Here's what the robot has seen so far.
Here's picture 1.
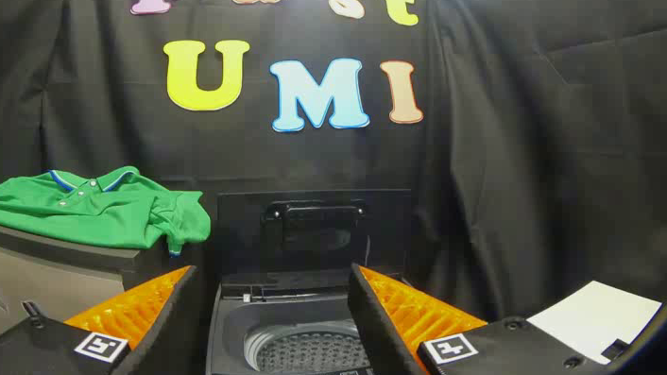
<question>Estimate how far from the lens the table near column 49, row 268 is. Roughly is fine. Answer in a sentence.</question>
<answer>The table near column 49, row 268 sits about 21 cm away.</answer>
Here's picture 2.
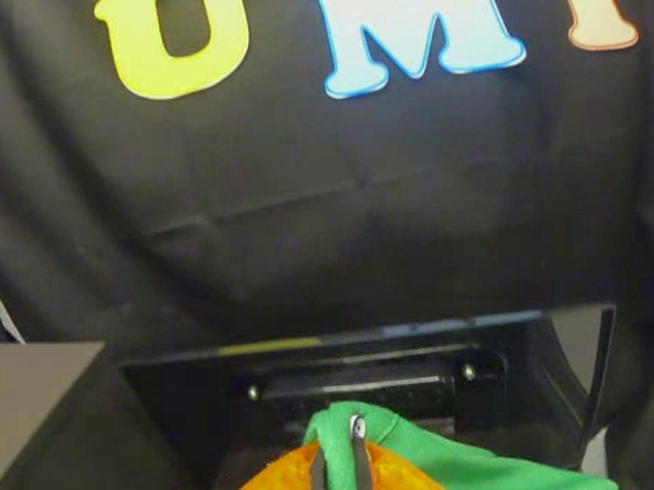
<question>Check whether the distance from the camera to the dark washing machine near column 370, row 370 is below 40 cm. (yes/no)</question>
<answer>Yes.</answer>
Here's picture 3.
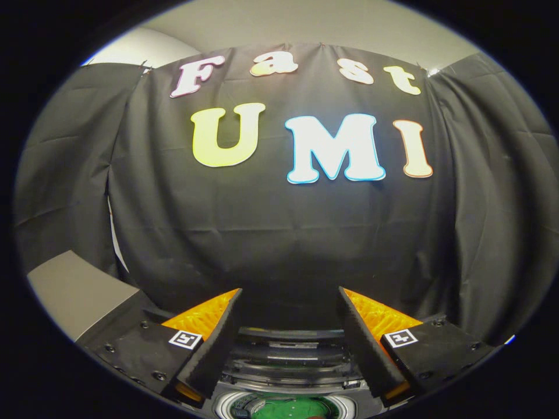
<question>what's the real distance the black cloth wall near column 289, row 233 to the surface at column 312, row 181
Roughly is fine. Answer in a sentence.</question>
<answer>That's roughly 22 cm.</answer>
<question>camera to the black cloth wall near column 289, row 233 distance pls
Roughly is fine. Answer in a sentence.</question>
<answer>It's roughly 67 cm from the lens.</answer>
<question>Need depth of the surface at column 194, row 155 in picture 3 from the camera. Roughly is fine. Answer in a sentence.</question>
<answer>It's roughly 71 cm from the lens.</answer>
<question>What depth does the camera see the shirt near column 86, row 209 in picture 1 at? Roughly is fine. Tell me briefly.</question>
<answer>30 cm or so.</answer>
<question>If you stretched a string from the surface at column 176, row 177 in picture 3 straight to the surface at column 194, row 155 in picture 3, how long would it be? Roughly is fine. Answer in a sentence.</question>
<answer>That's roughly 13 cm.</answer>
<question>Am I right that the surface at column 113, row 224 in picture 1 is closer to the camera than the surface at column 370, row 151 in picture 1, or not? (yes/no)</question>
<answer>Yes.</answer>
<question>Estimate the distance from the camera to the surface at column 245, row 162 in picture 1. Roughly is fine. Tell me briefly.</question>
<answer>Close to 104 cm.</answer>
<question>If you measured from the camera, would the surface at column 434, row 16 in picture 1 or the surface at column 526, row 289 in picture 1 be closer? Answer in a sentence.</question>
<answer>That's the surface at column 526, row 289 in picture 1.</answer>
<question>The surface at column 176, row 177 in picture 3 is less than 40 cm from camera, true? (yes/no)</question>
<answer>No.</answer>
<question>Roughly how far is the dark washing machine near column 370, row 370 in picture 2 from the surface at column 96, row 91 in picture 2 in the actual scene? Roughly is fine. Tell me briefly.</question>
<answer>Somewhere around 84 cm.</answer>
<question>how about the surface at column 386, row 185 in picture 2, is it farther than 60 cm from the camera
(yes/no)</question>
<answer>Yes.</answer>
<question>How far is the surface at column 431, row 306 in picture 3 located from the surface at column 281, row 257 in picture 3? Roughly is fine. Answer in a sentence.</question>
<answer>It comes to 80 cm.</answer>
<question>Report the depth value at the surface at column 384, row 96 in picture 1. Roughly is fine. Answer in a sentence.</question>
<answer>The depth is 117 cm.</answer>
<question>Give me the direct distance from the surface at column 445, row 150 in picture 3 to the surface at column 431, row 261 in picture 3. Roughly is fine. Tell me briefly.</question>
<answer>Around 58 cm.</answer>
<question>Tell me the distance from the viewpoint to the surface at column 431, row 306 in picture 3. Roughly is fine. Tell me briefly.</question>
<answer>Somewhere near 57 cm.</answer>
